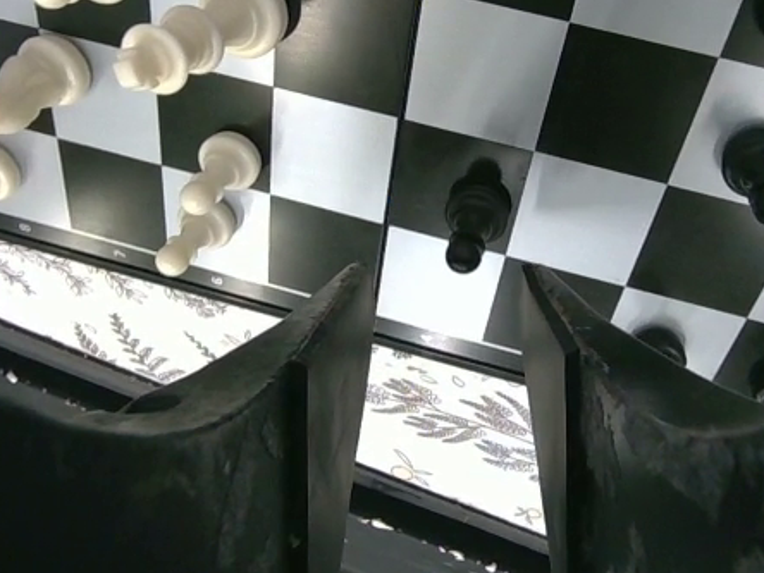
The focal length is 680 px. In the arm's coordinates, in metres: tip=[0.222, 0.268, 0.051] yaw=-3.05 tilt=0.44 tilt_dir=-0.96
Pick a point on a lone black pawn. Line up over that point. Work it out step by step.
Lone black pawn: at (477, 215)
Going straight down, the gripper lands at: (445, 272)
Gap right in the image ≈ 0.005 m
Gap up in the image ≈ 0.008 m
Image right, in the arm's axes = (cos(yaw), sin(yaw)) = (cos(-3.05), sin(-3.05)) = (-0.996, -0.091)
Image up, in the arm's axes = (-sin(yaw), cos(yaw)) = (0.091, -0.996)
Move = gap right · image right + gap up · image up = 0.005 · (-0.996, -0.091) + 0.008 · (0.091, -0.996) = (-0.004, -0.008) m
New position = tip + move = (0.222, 0.268) + (-0.004, -0.008) = (0.218, 0.260) m
Distance to move = √((-0.004)² + (-0.008)²) = 0.009 m
Lined up already (within 0.02 m)? 0.009 < 0.02, so yes
